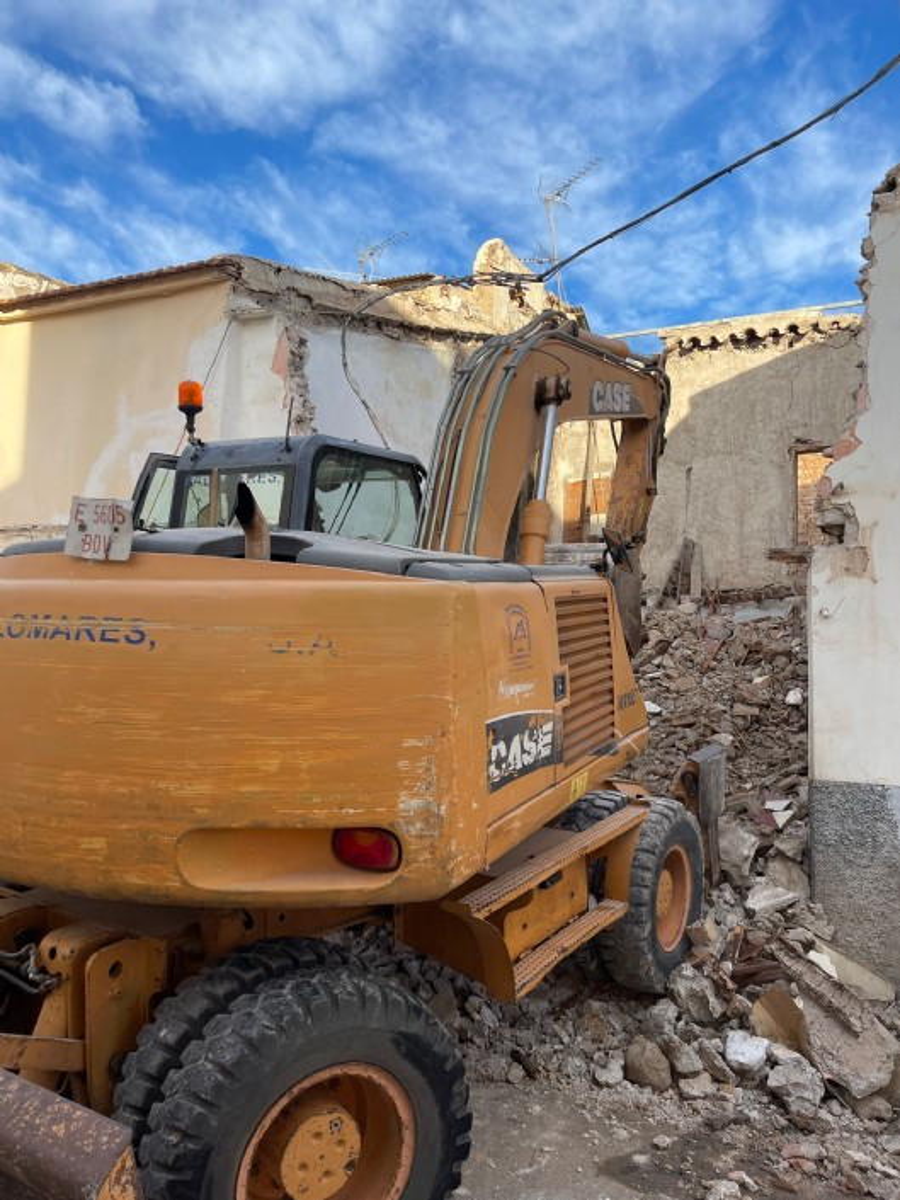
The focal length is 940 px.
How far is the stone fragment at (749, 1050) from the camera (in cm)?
402.7
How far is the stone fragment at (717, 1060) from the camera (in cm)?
396.3
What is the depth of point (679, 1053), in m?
3.963
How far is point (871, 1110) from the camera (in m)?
4.043
